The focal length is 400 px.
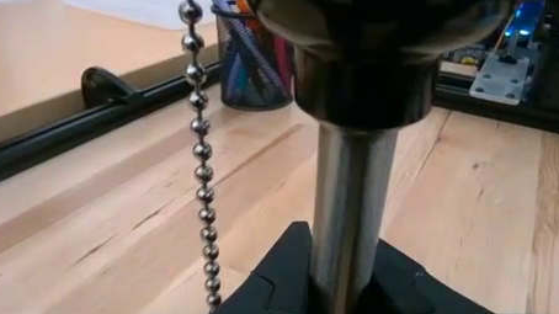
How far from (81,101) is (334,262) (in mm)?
391

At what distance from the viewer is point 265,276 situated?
7.2 centimetres

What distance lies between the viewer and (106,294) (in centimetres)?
19.8

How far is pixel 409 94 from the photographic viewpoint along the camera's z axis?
0.05 meters

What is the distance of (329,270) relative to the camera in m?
0.07

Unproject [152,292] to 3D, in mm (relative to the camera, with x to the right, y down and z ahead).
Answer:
(-64, 68, 199)

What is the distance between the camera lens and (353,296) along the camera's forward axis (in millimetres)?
68

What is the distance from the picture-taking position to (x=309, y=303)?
0.242 feet

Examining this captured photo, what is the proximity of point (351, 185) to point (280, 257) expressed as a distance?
1.11 inches

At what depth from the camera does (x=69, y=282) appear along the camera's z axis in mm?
206

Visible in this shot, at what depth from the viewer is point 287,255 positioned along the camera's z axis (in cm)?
8.1

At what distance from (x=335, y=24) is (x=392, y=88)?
0.01 metres

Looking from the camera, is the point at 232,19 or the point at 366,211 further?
the point at 232,19

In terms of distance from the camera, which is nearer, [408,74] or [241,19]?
[408,74]

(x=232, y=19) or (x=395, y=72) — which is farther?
(x=232, y=19)

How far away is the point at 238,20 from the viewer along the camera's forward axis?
0.36 meters

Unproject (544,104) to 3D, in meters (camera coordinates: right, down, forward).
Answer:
(0.243, -0.048, 0.357)

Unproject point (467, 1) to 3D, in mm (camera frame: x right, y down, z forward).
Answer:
(21, -18, 45)

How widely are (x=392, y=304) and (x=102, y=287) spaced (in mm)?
182
